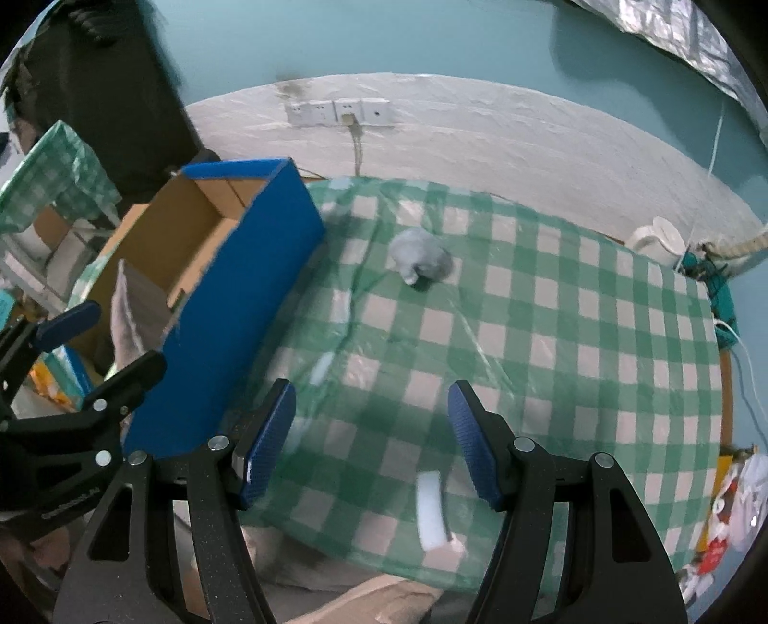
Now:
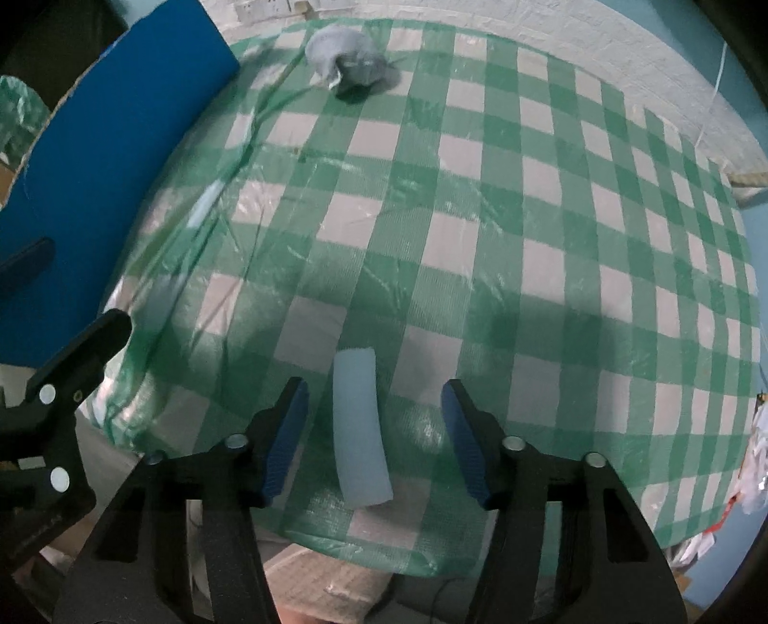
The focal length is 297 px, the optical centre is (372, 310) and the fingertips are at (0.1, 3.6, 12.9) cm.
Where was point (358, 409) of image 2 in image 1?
[429, 498]
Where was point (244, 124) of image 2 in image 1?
[343, 302]
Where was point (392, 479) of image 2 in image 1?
[447, 532]
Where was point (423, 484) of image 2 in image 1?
[463, 537]
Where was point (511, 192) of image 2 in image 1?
[522, 364]
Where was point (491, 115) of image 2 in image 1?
[514, 299]
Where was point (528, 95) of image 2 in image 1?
[542, 274]
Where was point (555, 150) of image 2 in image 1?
[556, 322]
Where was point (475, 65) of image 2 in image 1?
[507, 249]
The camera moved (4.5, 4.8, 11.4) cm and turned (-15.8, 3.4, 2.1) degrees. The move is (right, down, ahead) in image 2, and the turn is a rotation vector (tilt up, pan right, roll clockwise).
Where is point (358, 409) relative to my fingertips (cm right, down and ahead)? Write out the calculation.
Same point in image 1: (429, 498)
Lens distortion: too large to triangulate
Estimated depth ≈ 11.9 cm
Right of the camera = (x - centre x) · depth / focal length = (358 - 372) · 11.9 / 297 = -0.6 cm
Down from the camera = (y - centre y) · depth / focal length = (409 - 310) · 11.9 / 297 = 4.0 cm
Offset = (right, down, depth) - fingertips = (-0.6, 4.0, 11.9) - (0.1, 3.6, 12.9) = (-0.7, 0.4, -1.0) cm
Would closing now pinch that exact spot? yes
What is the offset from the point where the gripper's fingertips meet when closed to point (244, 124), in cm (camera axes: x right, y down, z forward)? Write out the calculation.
Same point in image 1: (343, 302)
Lens distortion: too large to triangulate
Estimated depth ≈ 17.2 cm
Right of the camera ≈ -9.4 cm
Down from the camera ≈ -13.8 cm
Offset = (right, down, depth) - fingertips = (-9.4, -13.8, 17.2) - (0.1, 3.6, 12.9) = (-9.5, -17.4, 4.3) cm
Would closing now pinch that exact spot? no
